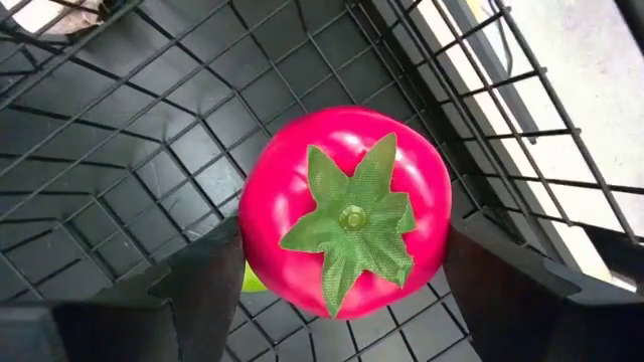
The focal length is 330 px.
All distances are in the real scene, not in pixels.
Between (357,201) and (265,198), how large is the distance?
2.6 cm

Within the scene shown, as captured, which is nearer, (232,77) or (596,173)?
(596,173)

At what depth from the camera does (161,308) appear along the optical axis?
5.7cm

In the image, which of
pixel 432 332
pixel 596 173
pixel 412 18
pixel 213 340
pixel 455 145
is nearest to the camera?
pixel 213 340

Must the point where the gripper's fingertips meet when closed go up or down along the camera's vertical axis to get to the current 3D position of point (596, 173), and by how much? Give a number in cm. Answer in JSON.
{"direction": "up", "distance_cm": 2.1}

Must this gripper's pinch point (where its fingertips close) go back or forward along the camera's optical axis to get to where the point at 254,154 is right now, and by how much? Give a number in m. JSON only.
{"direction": "forward", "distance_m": 0.101}

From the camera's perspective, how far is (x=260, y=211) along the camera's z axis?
0.306 ft

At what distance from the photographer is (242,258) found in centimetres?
9.7

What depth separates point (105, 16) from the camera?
7.67 inches

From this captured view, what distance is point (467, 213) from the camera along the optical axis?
0.219 m

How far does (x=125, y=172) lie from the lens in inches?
8.26

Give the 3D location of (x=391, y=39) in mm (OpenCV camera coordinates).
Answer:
(43, -85, 194)

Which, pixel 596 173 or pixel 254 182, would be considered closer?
pixel 254 182

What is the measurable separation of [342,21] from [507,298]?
18.2cm

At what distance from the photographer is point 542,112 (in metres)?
0.207

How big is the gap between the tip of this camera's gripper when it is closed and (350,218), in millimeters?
27

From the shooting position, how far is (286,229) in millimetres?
91

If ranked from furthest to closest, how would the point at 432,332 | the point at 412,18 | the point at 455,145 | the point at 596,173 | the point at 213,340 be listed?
the point at 432,332 → the point at 455,145 → the point at 412,18 → the point at 596,173 → the point at 213,340

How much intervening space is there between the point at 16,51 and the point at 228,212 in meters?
0.153

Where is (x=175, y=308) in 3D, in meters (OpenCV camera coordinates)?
(-0.027, 0.024, 0.061)

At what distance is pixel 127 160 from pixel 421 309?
8.73 inches

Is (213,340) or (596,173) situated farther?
(596,173)

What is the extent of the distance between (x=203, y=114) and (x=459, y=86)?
157 mm

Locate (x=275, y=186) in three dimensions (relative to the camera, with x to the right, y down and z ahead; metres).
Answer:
(-0.013, 0.001, 0.092)

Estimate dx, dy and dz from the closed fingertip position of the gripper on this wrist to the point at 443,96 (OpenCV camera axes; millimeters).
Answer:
(62, -69, 82)

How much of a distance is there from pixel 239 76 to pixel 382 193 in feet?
0.501

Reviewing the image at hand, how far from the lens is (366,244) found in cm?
8.5
